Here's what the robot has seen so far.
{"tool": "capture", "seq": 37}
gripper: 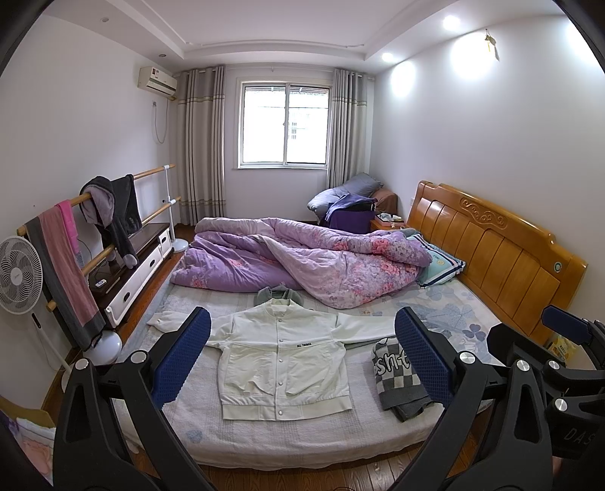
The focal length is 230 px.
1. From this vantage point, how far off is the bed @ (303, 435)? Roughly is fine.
56 centimetres.
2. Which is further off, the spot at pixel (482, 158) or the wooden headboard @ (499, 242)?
The spot at pixel (482, 158).
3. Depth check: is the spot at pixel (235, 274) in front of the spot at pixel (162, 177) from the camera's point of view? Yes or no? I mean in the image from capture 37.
Yes.
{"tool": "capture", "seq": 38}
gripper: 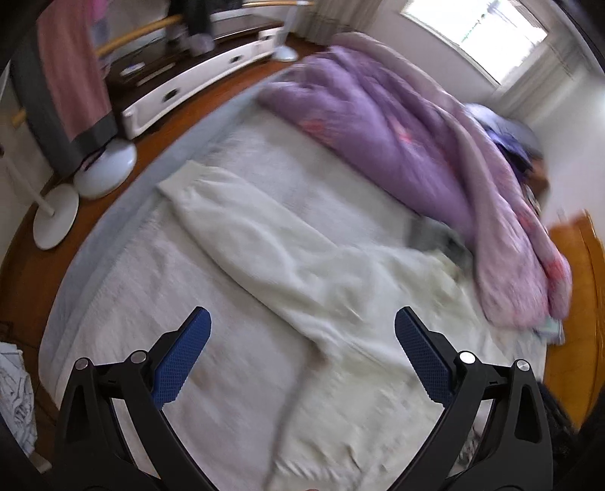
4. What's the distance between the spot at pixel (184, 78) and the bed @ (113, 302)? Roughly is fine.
121 centimetres.
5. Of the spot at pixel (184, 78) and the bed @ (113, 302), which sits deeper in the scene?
The spot at pixel (184, 78).
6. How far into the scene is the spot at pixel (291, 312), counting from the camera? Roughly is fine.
39 centimetres.
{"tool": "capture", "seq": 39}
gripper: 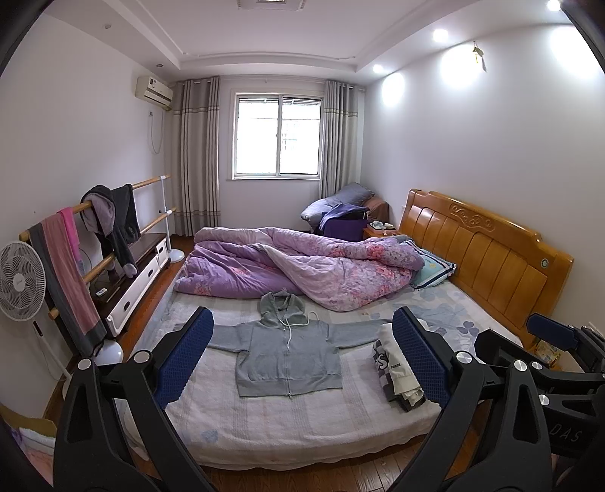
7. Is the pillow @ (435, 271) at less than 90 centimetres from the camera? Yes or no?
No.
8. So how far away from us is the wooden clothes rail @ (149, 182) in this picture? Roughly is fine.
212 centimetres.
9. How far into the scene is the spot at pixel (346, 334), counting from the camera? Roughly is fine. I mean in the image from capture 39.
107 centimetres.
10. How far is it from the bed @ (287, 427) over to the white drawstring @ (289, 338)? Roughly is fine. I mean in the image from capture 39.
46 centimetres.
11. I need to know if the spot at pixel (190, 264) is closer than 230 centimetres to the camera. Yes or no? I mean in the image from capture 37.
Yes.
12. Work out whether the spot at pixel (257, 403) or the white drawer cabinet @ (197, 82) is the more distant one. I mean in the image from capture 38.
The white drawer cabinet @ (197, 82).
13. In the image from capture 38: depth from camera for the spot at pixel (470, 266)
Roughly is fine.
56 centimetres.
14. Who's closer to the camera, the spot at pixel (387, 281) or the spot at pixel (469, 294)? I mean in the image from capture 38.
The spot at pixel (387, 281).
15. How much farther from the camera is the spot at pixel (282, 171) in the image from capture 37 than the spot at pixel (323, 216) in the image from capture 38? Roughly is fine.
303 centimetres.
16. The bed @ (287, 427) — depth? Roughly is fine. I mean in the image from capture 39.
60 centimetres.
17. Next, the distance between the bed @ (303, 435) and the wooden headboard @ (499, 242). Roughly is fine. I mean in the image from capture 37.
153 centimetres.
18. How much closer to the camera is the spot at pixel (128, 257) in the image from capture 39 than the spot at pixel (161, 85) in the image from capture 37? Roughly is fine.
63 centimetres.
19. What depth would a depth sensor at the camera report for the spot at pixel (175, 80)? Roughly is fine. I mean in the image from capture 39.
258 centimetres.
